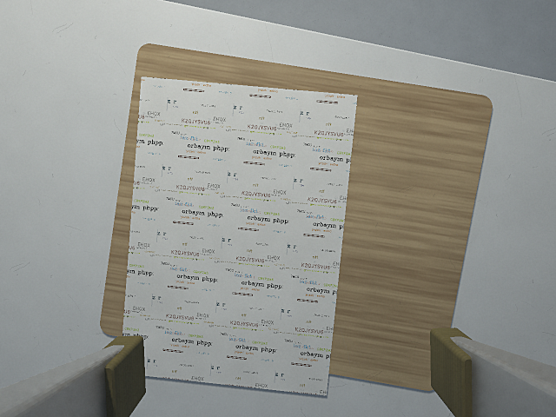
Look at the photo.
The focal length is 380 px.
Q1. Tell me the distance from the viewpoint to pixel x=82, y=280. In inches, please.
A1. 15.0 inches

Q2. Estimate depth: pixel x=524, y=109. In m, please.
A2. 0.359 meters

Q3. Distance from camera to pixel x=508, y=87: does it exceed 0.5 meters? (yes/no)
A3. No

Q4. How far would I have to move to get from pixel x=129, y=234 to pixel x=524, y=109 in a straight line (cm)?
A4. 40.2 centimeters

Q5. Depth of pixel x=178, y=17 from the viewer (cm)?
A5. 36.6 centimeters

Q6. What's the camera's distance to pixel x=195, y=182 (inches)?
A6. 14.6 inches

